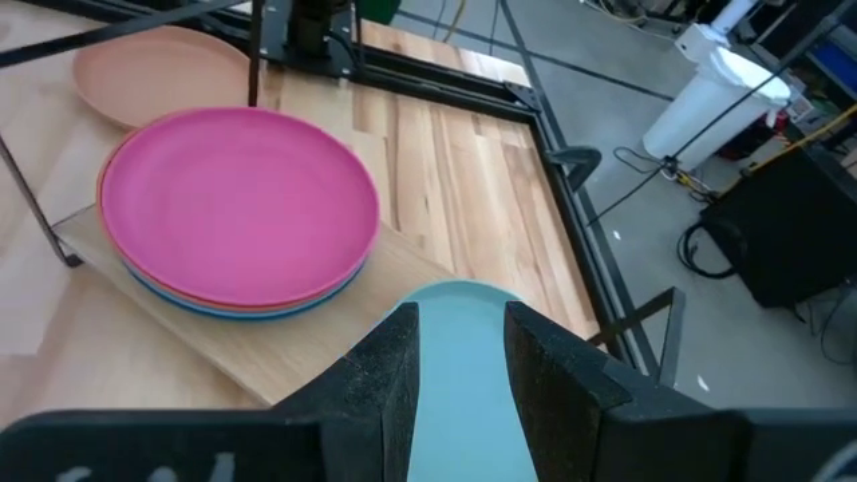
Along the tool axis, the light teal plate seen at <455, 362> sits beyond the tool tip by 20.1cm.
